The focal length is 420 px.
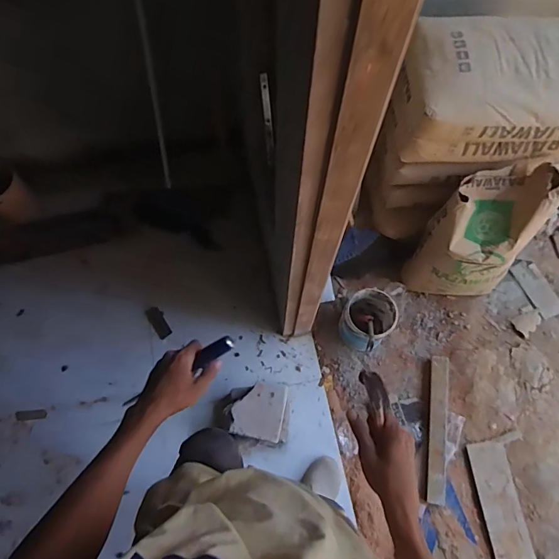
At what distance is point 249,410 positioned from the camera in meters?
1.33

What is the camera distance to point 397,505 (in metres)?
0.53

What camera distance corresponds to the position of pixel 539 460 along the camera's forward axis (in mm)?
1424

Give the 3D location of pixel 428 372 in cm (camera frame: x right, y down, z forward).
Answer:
(54.9, 34.3, 155.3)

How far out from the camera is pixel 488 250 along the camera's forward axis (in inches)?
55.05

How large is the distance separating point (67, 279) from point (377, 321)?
1195 mm

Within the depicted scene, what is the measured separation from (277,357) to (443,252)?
69.0cm

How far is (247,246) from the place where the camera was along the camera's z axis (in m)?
1.64

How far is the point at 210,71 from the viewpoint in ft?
4.65

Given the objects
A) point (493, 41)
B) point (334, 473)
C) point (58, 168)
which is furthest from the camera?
point (58, 168)

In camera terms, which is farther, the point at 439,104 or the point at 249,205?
the point at 249,205

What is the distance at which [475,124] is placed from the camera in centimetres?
113.4

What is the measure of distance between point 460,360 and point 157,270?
119.0cm

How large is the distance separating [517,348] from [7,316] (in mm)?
1914

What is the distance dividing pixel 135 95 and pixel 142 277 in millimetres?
662

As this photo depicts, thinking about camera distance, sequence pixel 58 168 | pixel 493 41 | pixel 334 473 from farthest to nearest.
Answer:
1. pixel 58 168
2. pixel 334 473
3. pixel 493 41

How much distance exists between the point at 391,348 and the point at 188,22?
1307mm

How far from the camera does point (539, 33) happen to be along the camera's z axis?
3.838ft

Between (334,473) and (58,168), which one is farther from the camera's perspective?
(58,168)

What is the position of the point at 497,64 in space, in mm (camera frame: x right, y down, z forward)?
(601, -594, 1160)

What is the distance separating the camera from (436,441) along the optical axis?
4.720 ft

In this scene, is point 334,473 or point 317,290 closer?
point 317,290

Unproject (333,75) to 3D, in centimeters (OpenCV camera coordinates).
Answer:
(6.0, -22.7, 46.7)
